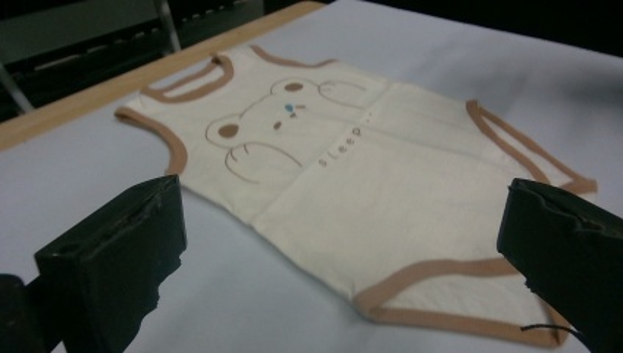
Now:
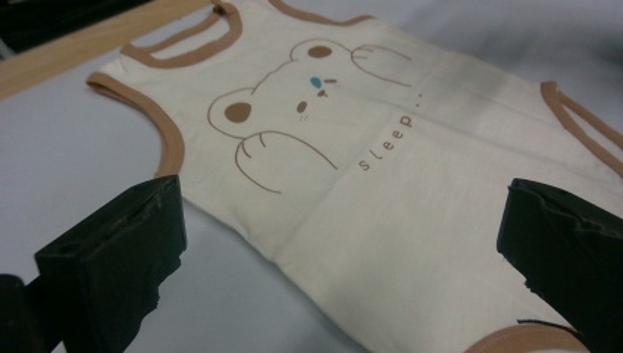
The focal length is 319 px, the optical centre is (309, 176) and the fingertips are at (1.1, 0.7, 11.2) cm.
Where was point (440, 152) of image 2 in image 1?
[381, 152]
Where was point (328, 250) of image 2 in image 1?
[291, 217]
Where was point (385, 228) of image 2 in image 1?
[335, 203]
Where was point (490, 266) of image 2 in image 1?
[413, 226]
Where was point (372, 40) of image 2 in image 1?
[335, 77]
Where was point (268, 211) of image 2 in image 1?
[248, 194]
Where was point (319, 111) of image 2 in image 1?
[290, 127]
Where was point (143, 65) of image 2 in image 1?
[157, 101]
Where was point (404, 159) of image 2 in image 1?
[354, 157]
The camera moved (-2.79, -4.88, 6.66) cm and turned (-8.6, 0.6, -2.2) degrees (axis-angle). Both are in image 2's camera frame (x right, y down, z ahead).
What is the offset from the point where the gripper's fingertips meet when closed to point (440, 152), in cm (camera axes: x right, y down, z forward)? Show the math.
Match in image 1: (381, 152)
Lens distortion: small
Corrected for the turn = (381, 152) rotated by (8.6, -0.6, 2.2) degrees = (381, 106)
Disparity in x = 381 − 440 = -59 px
Pixels from centre = 381 − 309 = 72 px
Depth = (focal length × move right − pixels from centre × move ahead) / disparity = (319 × (-2.79) − 72 × 6.66) / (-59) = (-890.01 − 479.52) / (-59) = -1369.53 / (-59) = 23.2 cm
Right of the camera = (x − centre x) × depth / focal length = (440 − 309) × 23.2 / 319 = 9.5 cm
Down from the camera = (y − centre y) × depth / focal length = (152 − 176) × 23.2 / 319 = -1.7 cm
From the fingertips = (right, down, depth) − fingertips = (9.5, -1.7, 23.2) − (1.1, 0.7, 11.2) = (8.4, -2.4, 12.0) cm
Between the fingers? no
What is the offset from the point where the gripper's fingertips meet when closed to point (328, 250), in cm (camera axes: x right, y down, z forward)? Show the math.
Match in image 1: (291, 217)
Lens distortion: small
Corrected for the turn = (291, 217) rotated by (8.6, -0.6, 2.2) degrees = (287, 168)
Disparity in y = 168 − 250 = -82 px
Pixels from centre = 168 − 176 = -8 px
Depth = (focal length × move down − pixels from centre × move ahead) / disparity = (319 × (-4.88) − (-8) × 6.66) / (-82) = (-1556.72 − (-53.28)) / (-82) = -1503.44 / (-82) = 18.3 cm
Right of the camera = (x − centre x) × depth / focal length = (328 − 309) × 18.3 / 319 = 1.1 cm
Down from the camera = (y − centre y) × depth / focal length = (250 − 176) × 18.3 / 319 = 4.2 cm
From the fingertips = (right, down, depth) − fingertips = (1.1, 4.2, 18.3) − (1.1, 0.7, 11.2) = (0.0, 3.5, 7.1) cm
Between the fingers? no
